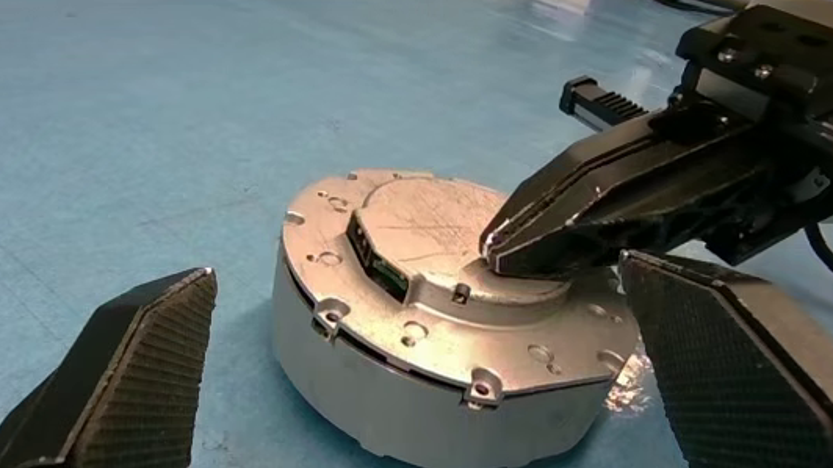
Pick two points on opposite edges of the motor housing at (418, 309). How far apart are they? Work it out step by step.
Actual size ≈ 9.1 cm
Edge pixels: (286, 212), (586, 433)
Size in the image = √((586 − 286)² + (433 − 212)²) = 373 px
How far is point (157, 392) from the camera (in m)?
0.08
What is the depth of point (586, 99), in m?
0.19
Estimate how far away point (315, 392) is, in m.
0.14
